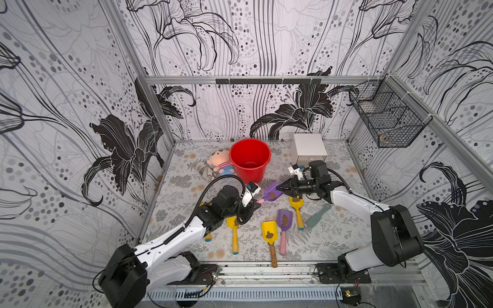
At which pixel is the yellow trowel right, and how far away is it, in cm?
(297, 205), 94.1 cm
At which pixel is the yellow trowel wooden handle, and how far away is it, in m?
(269, 229), 0.859 m
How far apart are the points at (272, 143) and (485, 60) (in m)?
0.885
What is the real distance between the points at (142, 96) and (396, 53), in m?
1.218
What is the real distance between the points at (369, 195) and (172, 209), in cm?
103.0
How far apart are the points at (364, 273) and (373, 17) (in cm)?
103.1
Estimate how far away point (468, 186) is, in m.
0.592
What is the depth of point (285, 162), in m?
1.121
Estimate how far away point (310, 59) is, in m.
0.883
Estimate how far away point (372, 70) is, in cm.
92.5
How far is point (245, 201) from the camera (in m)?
0.693
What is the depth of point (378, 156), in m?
1.017
